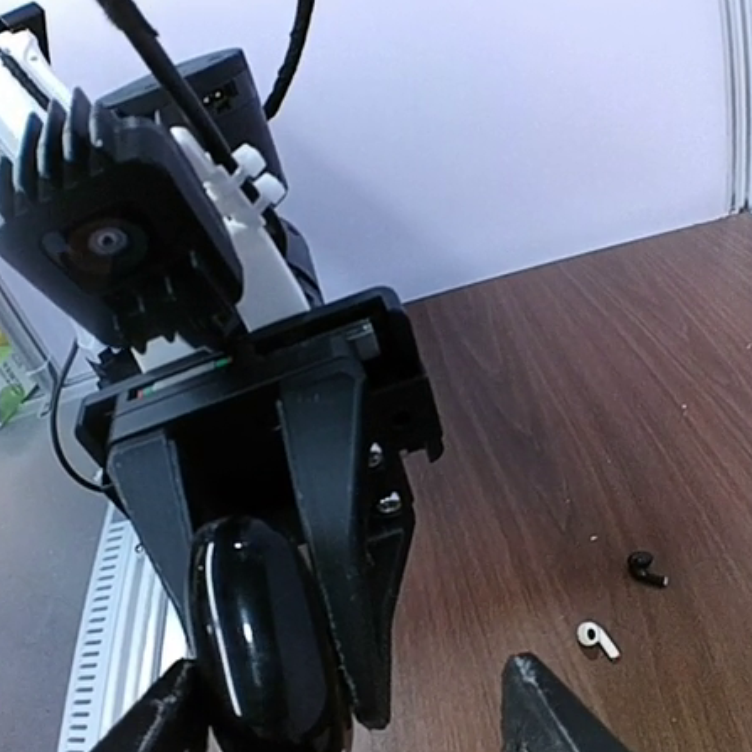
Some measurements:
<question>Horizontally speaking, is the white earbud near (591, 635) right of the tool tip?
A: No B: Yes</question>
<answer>B</answer>
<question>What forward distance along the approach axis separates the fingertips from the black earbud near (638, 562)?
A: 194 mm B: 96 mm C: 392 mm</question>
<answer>A</answer>
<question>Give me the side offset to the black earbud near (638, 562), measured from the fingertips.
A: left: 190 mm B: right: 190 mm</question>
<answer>B</answer>
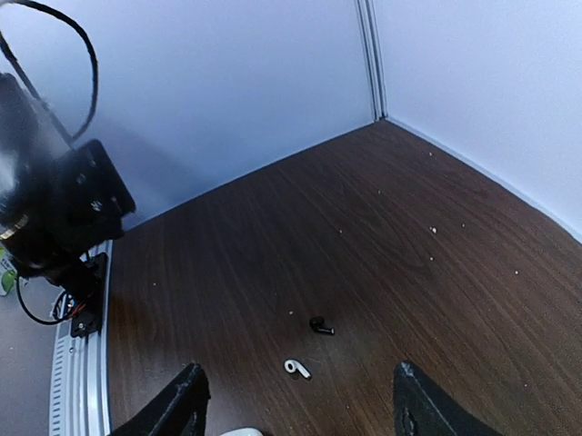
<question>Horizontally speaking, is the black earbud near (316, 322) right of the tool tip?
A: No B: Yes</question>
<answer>B</answer>
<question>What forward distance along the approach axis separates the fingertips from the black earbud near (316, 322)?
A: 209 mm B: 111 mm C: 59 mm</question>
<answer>A</answer>
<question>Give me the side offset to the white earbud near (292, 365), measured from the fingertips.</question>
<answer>left: 6 mm</answer>
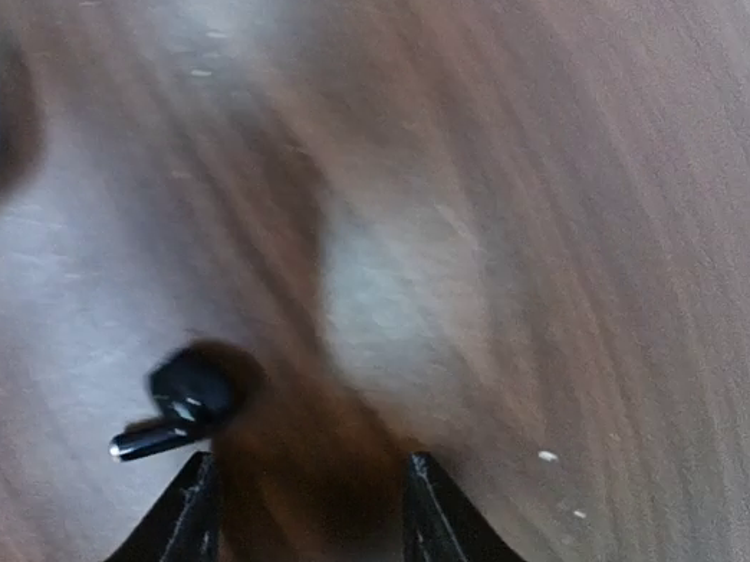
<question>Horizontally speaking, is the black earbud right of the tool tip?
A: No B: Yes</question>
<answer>A</answer>
